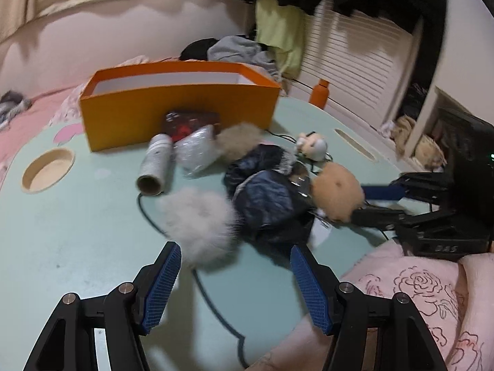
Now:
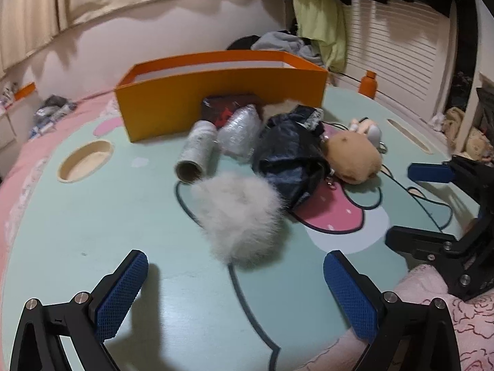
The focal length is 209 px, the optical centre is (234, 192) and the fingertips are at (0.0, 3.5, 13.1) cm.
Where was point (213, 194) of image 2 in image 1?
[177, 208]
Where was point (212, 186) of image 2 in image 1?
[176, 200]
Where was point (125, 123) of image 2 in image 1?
[86, 132]
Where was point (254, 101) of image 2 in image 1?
[211, 120]
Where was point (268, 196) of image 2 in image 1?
[225, 209]
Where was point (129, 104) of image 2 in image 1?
[93, 114]
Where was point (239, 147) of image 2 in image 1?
[194, 162]
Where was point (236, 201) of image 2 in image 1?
[197, 214]
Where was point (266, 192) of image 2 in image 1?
[223, 206]
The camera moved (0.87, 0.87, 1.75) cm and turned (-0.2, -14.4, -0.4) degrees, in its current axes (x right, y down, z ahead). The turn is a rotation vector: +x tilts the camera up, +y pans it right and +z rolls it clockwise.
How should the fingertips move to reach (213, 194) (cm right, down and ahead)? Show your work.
Match in image 1: (177, 208)
Lens distortion: too large to triangulate
Estimated depth ≈ 11.5 cm
Right of the camera = (x - centre x) × depth / focal length = (213 - 234) × 11.5 / 209 = -1.2 cm
Down from the camera = (y - centre y) × depth / focal length = (194 - 192) × 11.5 / 209 = 0.1 cm
From the fingertips = (right, down, depth) - fingertips = (-1.2, 0.1, 11.5) - (0.0, 3.5, 13.1) = (-1.2, -3.4, -1.6) cm
Between the fingers? no
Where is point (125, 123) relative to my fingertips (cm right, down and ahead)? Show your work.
Match in image 1: (86, 132)
Lens distortion: too large to triangulate
Estimated depth ≈ 19.3 cm
Right of the camera ≈ -11.6 cm
Down from the camera ≈ -7.3 cm
From the fingertips = (right, down, depth) - fingertips = (-11.6, -7.3, 19.3) - (0.0, 3.5, 13.1) = (-11.6, -10.8, 6.2) cm
Between the fingers? no
